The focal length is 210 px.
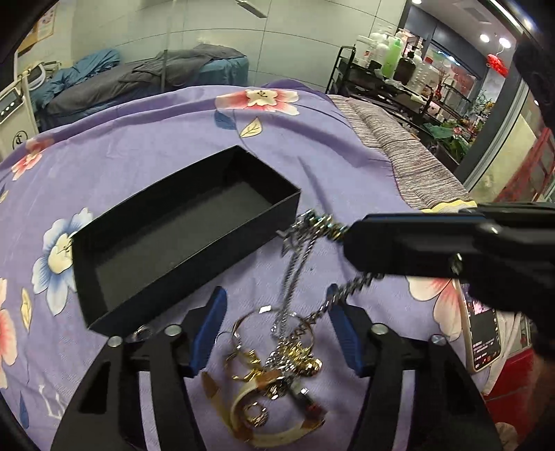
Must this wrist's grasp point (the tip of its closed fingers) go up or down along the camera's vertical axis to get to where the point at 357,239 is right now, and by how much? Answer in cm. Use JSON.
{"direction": "up", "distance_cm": 3.3}

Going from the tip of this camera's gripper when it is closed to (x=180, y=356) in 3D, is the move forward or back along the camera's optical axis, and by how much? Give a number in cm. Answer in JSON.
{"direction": "back", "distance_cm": 6.6}

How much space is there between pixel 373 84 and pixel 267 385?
0.84 m

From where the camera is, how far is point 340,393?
0.12 meters

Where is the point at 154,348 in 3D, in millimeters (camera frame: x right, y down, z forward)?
(-46, 43, 62)

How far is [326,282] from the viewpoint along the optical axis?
0.550 ft

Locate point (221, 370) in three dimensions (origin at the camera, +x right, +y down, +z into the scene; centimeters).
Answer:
(-3.8, 9.5, 12.2)

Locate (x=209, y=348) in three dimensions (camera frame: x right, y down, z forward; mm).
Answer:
(-30, 51, 81)

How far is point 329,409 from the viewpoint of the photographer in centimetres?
10.8

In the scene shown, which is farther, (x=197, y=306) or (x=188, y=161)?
(x=188, y=161)

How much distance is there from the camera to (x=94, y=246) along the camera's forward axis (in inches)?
5.75

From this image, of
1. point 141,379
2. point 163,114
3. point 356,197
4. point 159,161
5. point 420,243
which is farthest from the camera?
point 163,114

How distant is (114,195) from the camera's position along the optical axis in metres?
0.21

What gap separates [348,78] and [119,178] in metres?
0.74

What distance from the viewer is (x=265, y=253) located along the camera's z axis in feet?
0.59

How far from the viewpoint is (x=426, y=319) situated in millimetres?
144

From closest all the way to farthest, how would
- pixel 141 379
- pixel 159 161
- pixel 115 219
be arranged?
1. pixel 141 379
2. pixel 115 219
3. pixel 159 161

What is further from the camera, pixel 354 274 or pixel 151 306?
pixel 354 274

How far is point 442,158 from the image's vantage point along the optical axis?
4.938 feet

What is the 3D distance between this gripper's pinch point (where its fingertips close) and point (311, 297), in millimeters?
43

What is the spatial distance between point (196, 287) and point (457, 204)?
0.41m

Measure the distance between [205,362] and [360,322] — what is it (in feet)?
0.22

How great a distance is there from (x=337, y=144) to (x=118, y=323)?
1.114 ft

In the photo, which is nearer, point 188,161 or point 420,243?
point 420,243

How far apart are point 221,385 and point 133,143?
359mm

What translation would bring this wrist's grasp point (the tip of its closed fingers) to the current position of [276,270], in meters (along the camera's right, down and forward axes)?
(0.000, -0.005, 0.042)

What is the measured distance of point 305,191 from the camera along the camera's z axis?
8.81 inches
